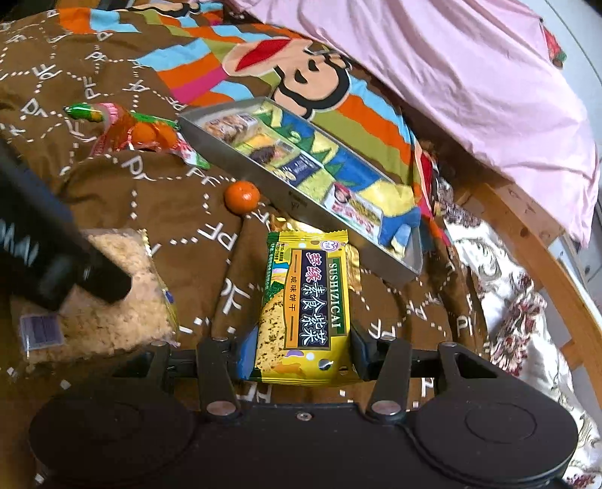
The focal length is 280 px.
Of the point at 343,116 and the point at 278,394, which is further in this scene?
the point at 343,116

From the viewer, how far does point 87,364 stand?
3.98 inches

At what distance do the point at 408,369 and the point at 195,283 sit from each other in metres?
0.16

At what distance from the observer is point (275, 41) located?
0.54m

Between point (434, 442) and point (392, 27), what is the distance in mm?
974

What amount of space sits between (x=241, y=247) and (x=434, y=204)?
0.50 m

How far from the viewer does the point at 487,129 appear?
62.8 centimetres

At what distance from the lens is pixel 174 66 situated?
1.159 feet

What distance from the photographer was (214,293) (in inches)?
7.62

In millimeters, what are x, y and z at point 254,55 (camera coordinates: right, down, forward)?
(-113, -459, 505)

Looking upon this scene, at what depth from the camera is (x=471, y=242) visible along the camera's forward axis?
492mm

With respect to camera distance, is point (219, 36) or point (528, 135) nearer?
point (219, 36)

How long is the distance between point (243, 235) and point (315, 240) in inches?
3.44

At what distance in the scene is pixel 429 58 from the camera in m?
0.61

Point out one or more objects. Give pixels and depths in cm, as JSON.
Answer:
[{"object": "yellow biscuit packet", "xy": [307, 312], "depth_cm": 14.0}]

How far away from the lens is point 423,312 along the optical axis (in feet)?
0.98

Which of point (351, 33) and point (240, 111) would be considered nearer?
point (240, 111)

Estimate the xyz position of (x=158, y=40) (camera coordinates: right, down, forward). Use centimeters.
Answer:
(-25.6, -38.4, 32.9)
